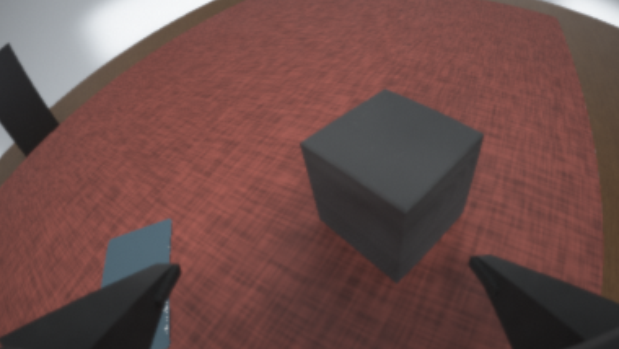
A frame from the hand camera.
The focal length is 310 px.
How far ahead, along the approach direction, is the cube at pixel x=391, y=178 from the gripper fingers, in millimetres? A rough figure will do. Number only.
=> 15
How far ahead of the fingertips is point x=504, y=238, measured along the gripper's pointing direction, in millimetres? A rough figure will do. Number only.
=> 34
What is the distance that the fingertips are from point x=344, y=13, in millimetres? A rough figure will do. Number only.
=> 418
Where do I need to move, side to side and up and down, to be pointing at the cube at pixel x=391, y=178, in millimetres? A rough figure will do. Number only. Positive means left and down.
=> -22, -25
